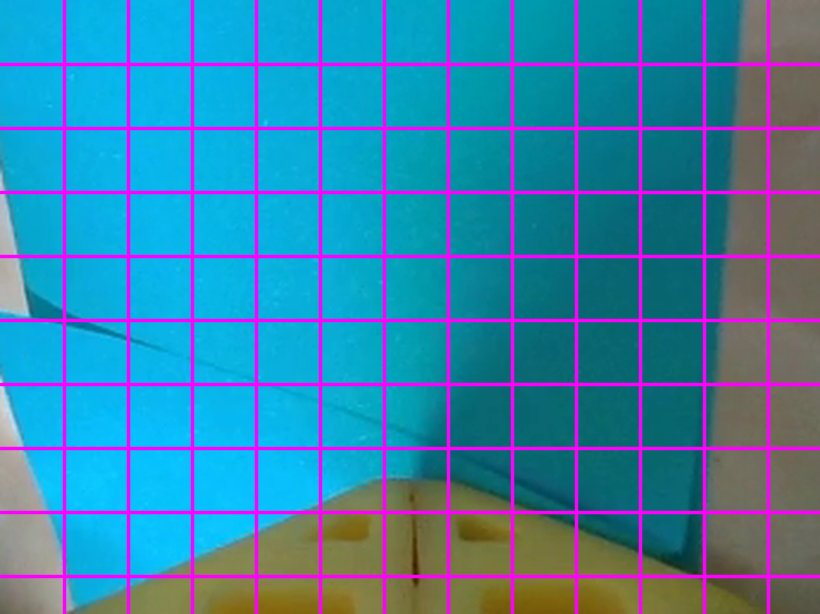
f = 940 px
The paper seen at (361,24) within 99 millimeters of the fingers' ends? Yes.
